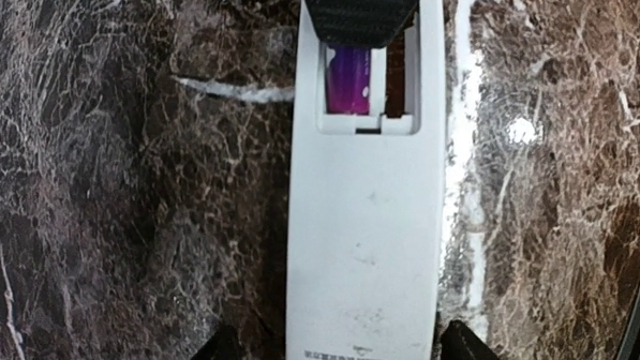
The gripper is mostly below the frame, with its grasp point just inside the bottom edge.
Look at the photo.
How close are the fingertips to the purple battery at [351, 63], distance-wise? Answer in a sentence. The purple battery at [351, 63] is located 74 mm from the end effector's fingertips.
